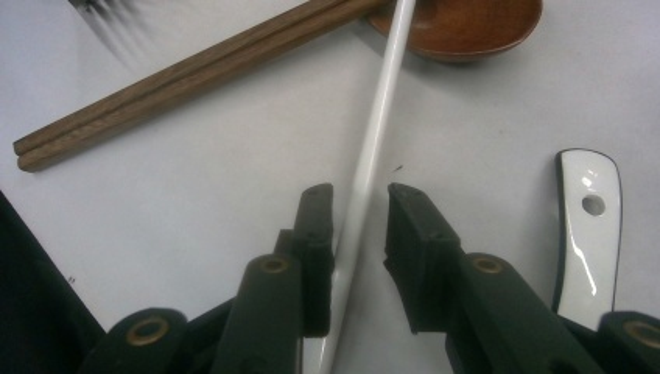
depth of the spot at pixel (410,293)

77 mm

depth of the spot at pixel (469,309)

60 mm

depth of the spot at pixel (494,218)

112 mm

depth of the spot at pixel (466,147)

117 mm

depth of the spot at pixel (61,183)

142 mm

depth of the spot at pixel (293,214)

124 mm

